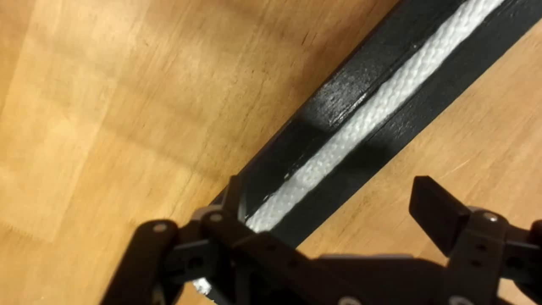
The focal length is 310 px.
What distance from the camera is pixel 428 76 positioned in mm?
191

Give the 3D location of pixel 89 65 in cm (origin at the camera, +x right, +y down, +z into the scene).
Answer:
(-14.8, -7.2, 25.0)

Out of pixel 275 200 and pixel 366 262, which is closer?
pixel 366 262

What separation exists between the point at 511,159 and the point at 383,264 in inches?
9.63

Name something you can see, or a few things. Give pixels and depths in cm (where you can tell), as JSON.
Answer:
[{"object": "rope", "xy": [368, 117]}, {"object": "bar", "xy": [423, 103], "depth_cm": 19.6}]

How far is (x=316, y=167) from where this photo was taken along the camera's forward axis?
21.0 centimetres

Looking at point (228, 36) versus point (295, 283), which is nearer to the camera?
point (295, 283)

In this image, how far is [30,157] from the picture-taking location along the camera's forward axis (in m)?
0.273

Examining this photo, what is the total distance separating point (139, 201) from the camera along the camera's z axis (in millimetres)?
283

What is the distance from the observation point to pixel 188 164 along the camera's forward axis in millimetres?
272

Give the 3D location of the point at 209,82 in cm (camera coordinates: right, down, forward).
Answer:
(-5.1, -5.8, 25.3)

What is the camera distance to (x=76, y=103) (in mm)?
259

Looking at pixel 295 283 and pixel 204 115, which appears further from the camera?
pixel 204 115

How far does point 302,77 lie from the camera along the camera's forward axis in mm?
250

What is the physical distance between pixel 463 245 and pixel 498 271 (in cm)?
1.1

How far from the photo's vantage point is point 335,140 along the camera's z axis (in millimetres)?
205

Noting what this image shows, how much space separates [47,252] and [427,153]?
0.362 m

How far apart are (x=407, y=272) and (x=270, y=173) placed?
0.132 meters
